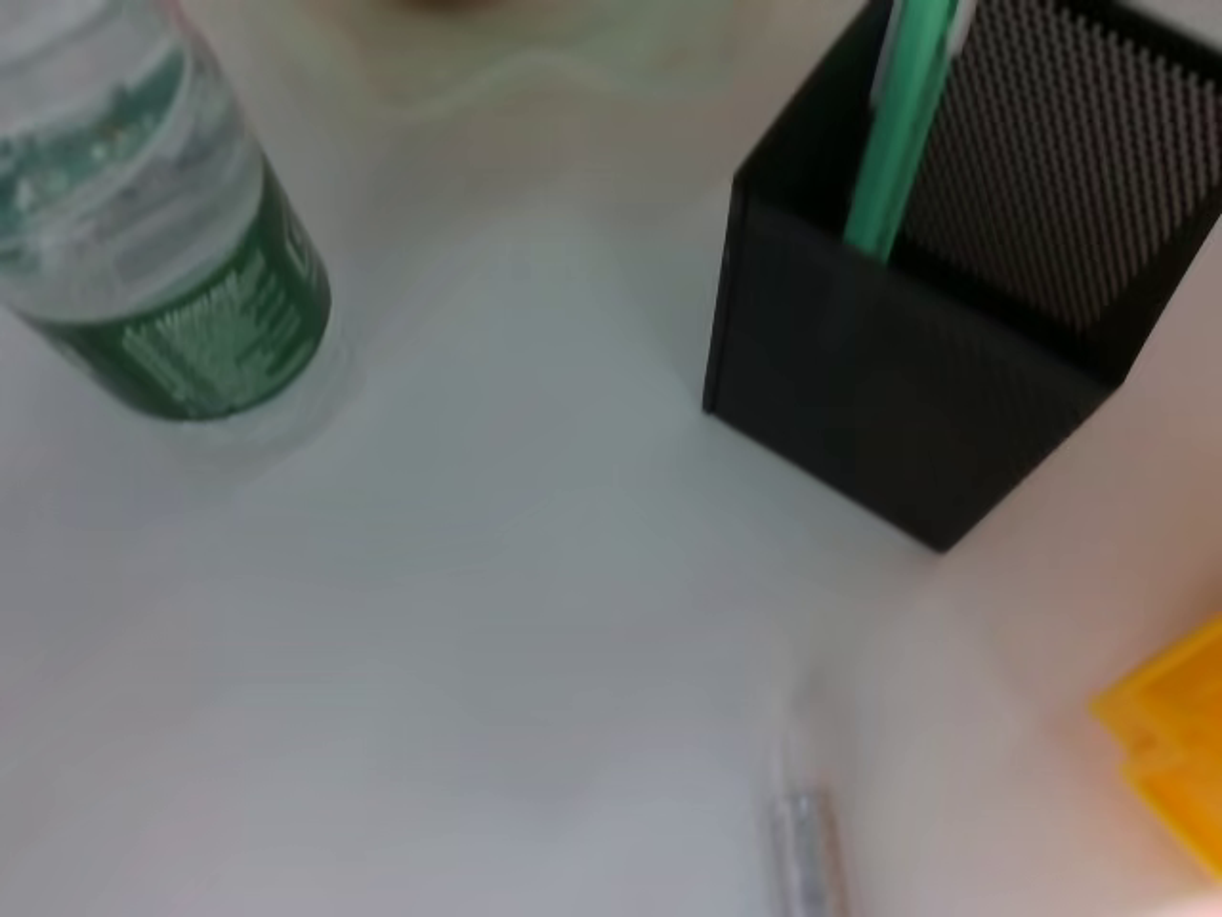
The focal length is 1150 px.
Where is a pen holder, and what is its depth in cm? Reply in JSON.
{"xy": [955, 325], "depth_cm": 19.2}
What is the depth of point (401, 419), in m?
0.30
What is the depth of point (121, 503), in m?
0.29
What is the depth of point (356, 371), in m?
0.30
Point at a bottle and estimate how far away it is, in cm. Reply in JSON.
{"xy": [163, 230], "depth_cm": 20.8}
